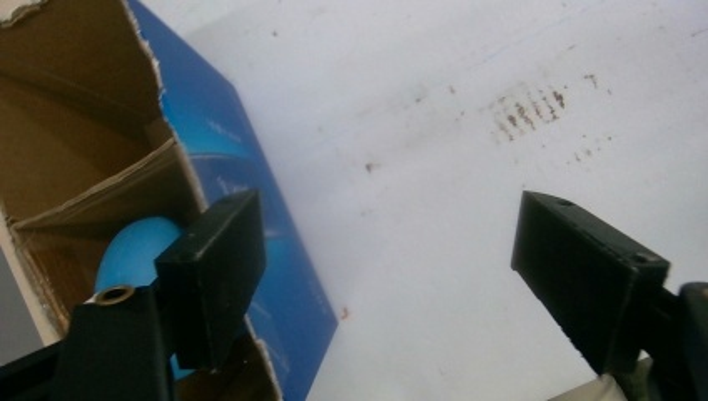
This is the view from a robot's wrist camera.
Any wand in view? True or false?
False.
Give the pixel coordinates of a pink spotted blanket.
Pink spotted blanket not visible.
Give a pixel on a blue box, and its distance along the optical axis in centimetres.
(279, 264), 24.8cm
